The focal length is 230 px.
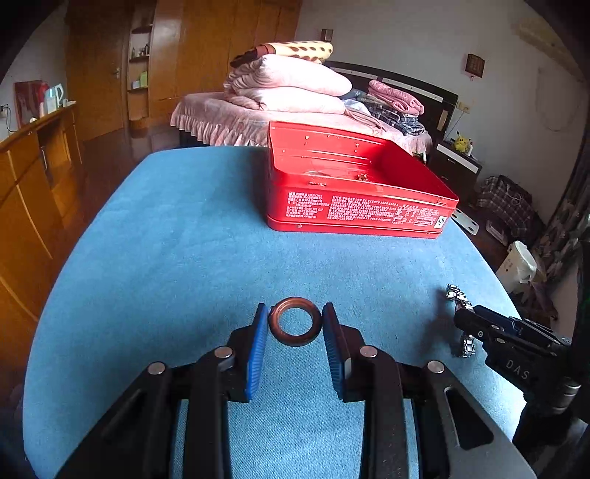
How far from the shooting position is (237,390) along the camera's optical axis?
64mm

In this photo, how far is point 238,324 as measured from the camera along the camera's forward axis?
15.9cm

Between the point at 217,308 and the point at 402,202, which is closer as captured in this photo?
the point at 217,308

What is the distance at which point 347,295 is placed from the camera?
0.192 meters

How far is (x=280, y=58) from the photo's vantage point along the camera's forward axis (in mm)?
801

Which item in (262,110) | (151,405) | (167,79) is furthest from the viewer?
(167,79)

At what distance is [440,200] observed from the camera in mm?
231

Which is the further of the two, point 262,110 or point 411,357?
point 262,110

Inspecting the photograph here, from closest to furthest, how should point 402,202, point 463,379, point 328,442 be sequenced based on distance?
1. point 328,442
2. point 463,379
3. point 402,202

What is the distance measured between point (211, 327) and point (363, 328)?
118mm

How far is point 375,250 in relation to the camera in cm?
24.1

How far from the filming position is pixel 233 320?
0.160 m

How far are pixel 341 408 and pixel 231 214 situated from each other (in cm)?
22.2

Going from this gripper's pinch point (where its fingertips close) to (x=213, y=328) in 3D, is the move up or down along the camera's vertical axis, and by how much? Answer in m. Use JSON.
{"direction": "down", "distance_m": 0.022}

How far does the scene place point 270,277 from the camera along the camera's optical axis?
195 mm

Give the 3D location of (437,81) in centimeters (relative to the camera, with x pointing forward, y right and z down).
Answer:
(154.2, 152.6, -182.5)

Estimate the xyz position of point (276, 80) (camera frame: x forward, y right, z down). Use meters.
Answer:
(0.868, -0.092, -0.827)

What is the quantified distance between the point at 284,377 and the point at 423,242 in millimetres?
243

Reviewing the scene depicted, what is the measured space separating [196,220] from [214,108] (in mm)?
1334

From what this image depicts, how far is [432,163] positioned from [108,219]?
234.4cm

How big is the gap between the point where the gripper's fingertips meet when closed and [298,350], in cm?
4.1

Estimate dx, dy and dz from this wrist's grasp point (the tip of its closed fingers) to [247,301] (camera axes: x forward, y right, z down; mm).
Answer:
(43, -37, 6)

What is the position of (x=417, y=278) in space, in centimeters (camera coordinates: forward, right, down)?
(21.8, 13.2, 3.0)

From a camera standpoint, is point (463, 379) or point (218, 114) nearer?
point (463, 379)

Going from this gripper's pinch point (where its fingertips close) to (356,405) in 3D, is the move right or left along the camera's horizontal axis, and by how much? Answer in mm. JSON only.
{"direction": "right", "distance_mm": 41}

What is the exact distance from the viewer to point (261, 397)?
0.122 metres

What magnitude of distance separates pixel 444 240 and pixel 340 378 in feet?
0.999
